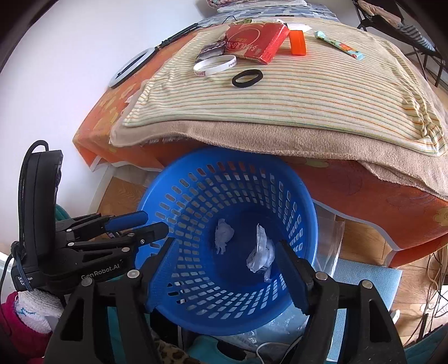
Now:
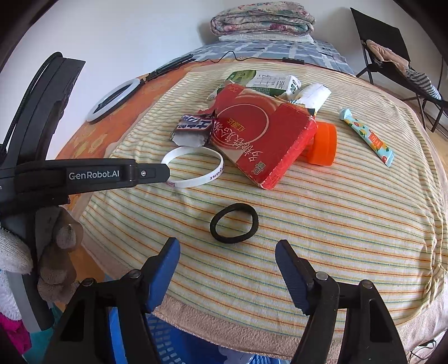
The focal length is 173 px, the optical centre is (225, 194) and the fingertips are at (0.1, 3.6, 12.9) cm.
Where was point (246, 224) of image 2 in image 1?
[255, 76]
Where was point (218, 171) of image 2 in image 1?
[233, 61]
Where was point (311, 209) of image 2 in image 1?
[297, 69]
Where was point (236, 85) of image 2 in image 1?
[238, 25]
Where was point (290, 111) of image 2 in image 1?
[271, 24]
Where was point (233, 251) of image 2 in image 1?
[249, 89]
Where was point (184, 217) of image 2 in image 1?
[214, 85]
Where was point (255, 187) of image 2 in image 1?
[259, 64]
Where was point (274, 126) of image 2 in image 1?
[263, 33]
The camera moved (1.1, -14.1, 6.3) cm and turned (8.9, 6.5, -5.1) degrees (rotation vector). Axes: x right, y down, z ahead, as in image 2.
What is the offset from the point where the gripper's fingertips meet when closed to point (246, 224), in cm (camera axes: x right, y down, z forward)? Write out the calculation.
In image 1: (255, 76)
Lens distortion: too large to triangulate
Depth ≈ 14.4 cm
Right of the camera = (x - centre x) * depth / focal length = (246 - 225) * 14.4 / 173 = 1.7 cm
Down from the camera = (y - centre y) * depth / focal length = (224 - 194) * 14.4 / 173 = 2.5 cm
Offset = (right, down, depth) - fingertips = (1.7, 2.5, 14.4) - (0.1, 3.6, 12.9) = (1.6, -1.1, 1.5) cm
Between the fingers? no
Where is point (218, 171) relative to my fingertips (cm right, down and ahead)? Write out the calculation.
In image 1: (233, 61)
Lens distortion: too large to triangulate
Depth ≈ 16.7 cm
Right of the camera = (x - centre x) * depth / focal length = (218 - 225) * 16.7 / 173 = -0.7 cm
Down from the camera = (y - centre y) * depth / focal length = (171 - 194) * 16.7 / 173 = -2.2 cm
Offset = (right, down, depth) - fingertips = (-0.7, -2.2, 16.7) - (0.1, 3.6, 12.9) = (-0.8, -5.8, 3.8) cm
Between the fingers? no
